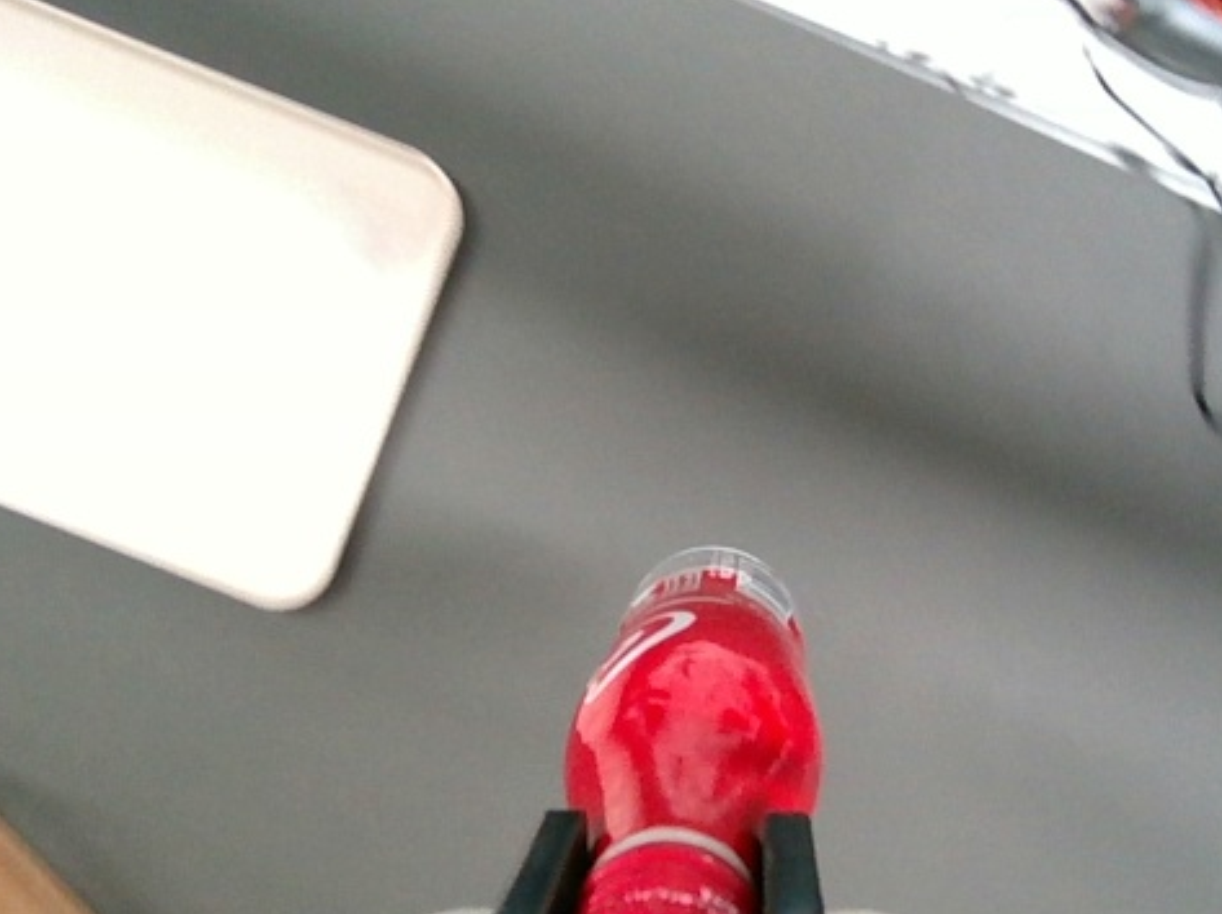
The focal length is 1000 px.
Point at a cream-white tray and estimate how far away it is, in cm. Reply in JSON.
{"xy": [117, 347], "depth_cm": 55.8}
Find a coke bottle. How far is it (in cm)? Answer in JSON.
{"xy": [688, 731], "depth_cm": 15.7}
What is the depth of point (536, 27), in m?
0.55
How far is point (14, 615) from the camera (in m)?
0.57
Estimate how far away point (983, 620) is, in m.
0.58
